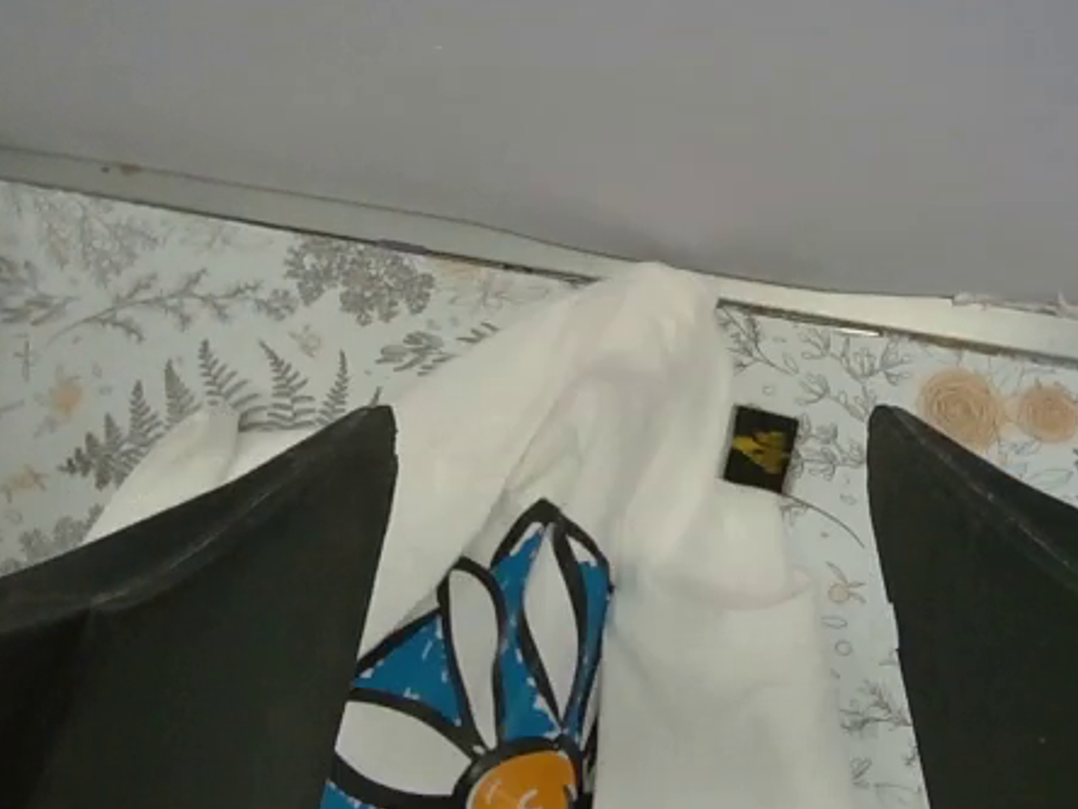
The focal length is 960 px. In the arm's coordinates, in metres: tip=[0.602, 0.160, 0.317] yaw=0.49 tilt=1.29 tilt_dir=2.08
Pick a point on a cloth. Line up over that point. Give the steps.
Cloth: at (569, 552)
Spot straight below the gripper: (673, 624)
Gap right in the image ≈ -0.046 m
Gap up in the image ≈ 0.030 m
Image right, in the arm's axes = (cos(yaw), sin(yaw)) = (cos(0.49), sin(0.49)) = (0.882, 0.471)
Image up, in the arm's axes = (-sin(yaw), cos(yaw)) = (-0.471, 0.882)
Move = gap right × image right + gap up × image up = -0.046 × (0.882, 0.471) + 0.030 × (-0.471, 0.882) = (-0.055, 0.005) m
Goal = tip + move = (0.602, 0.160) + (-0.055, 0.005) = (0.547, 0.165) m
Length of the move = √((-0.055)² + 0.005²) = 0.055 m
Lined up before the move (within 0.02 m)? 0.055 ≥ 0.02, so no
